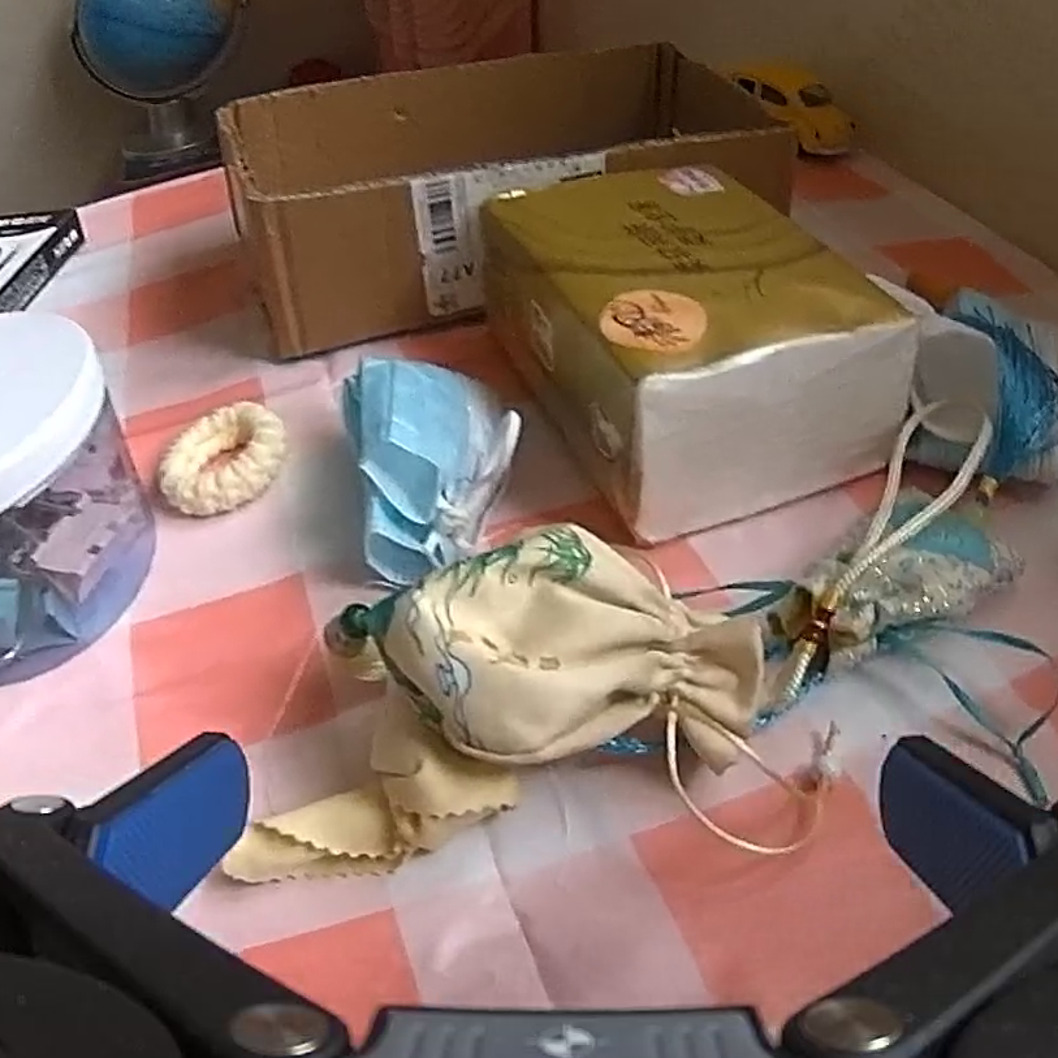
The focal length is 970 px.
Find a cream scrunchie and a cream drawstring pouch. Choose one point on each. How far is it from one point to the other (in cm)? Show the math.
Cream scrunchie: pixel (225, 458), depth ≈ 32.0 cm
Cream drawstring pouch: pixel (544, 647), depth ≈ 20.6 cm
Gap across the image ≈ 12.2 cm
Depth gap = 32.0 − 20.6 = 11.4 cm
Distance = √(gap across the image² + depth gap²) = √(12.2² + 11.4²) = 16.7 cm
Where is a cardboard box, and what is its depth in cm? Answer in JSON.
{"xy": [398, 241], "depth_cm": 34.5}
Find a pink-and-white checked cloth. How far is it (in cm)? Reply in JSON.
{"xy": [594, 893], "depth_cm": 20.2}
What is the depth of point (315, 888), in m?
0.204
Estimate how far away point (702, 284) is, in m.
0.278
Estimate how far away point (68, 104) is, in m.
1.120
